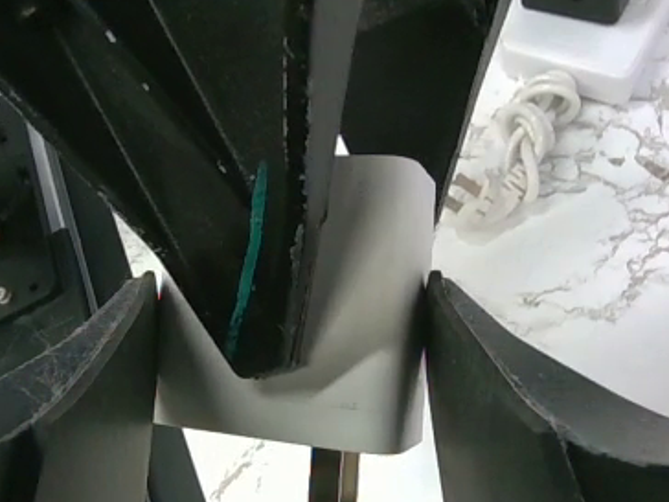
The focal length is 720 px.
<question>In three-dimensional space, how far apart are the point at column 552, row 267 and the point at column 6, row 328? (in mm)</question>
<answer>330 mm</answer>
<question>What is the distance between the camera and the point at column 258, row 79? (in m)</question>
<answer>0.107 m</answer>
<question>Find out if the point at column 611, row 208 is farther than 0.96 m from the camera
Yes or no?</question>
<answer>no</answer>
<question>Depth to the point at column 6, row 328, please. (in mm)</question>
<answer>448 mm</answer>
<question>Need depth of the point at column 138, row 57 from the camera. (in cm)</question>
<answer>10.8 cm</answer>
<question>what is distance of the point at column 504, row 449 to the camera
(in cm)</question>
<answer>8.7 cm</answer>
